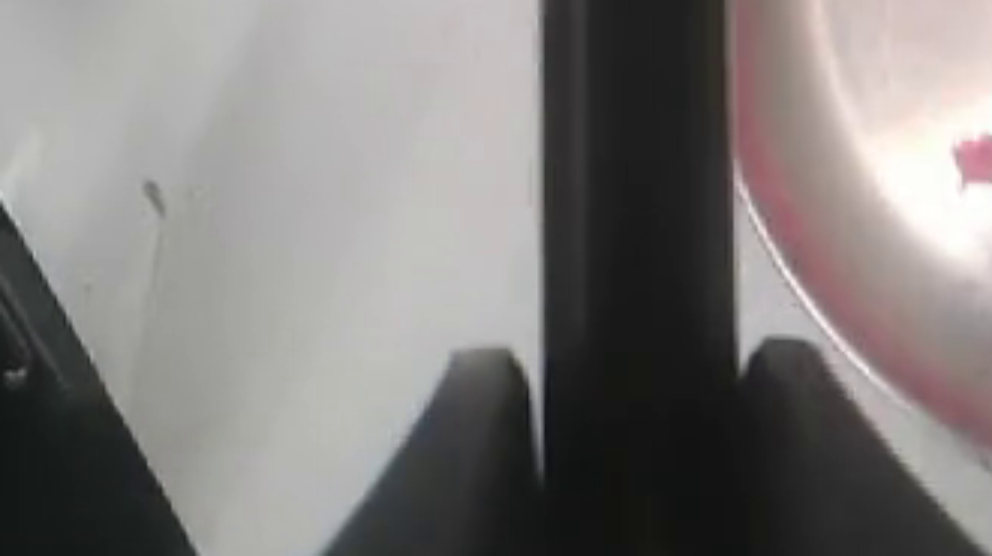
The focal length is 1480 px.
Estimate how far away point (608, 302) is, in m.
0.110
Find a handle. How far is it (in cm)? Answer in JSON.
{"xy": [641, 341], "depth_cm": 10.9}
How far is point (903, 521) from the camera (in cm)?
9.0
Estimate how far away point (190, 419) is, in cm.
52.2
